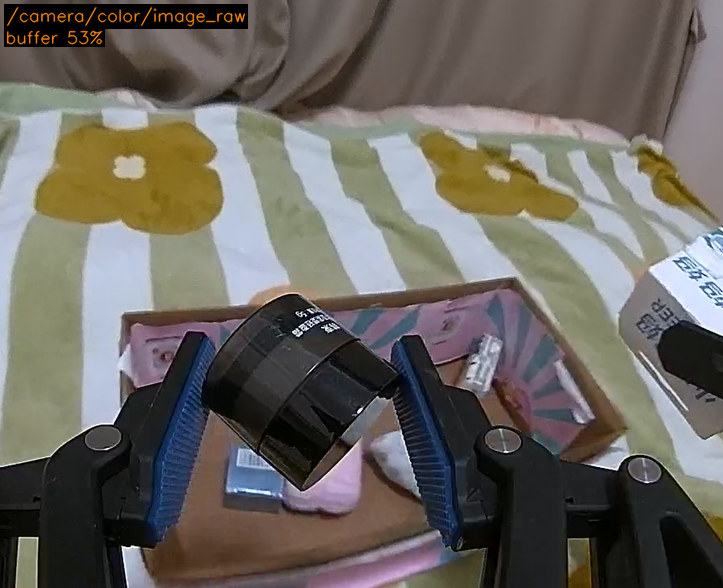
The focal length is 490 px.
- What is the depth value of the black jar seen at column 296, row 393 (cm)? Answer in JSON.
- {"value_cm": 9.5}
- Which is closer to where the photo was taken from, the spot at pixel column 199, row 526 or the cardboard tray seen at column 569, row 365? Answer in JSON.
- {"value": "spot at pixel column 199, row 526"}
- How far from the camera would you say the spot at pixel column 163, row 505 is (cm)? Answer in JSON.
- {"value_cm": 6.9}
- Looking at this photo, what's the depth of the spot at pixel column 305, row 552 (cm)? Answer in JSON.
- {"value_cm": 21.9}
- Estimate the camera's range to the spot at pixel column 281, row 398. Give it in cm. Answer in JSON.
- {"value_cm": 9.5}
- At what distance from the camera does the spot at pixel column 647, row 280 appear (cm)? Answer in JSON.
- {"value_cm": 15.7}
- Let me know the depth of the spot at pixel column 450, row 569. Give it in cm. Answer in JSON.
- {"value_cm": 31.9}
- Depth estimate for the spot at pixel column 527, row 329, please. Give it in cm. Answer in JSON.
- {"value_cm": 40.1}
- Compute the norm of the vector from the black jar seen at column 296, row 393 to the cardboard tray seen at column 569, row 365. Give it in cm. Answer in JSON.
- {"value_cm": 32.1}
